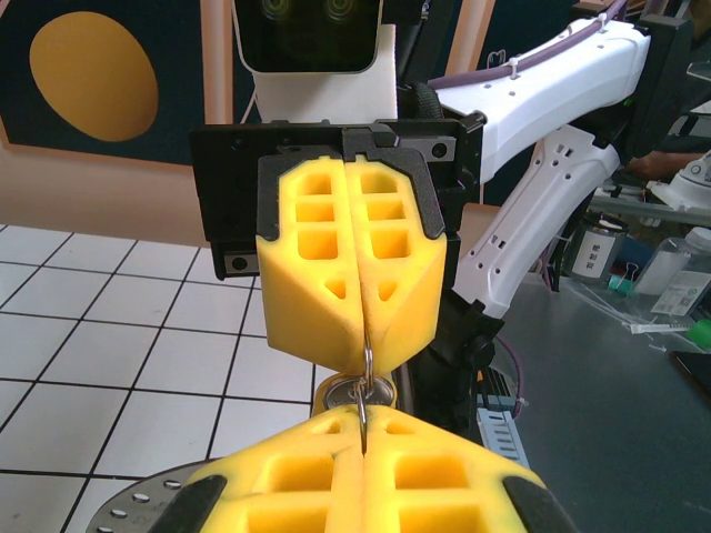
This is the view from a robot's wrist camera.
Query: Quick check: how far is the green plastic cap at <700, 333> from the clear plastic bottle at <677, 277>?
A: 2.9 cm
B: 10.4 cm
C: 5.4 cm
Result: B
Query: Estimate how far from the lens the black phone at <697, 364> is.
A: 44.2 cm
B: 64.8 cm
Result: B
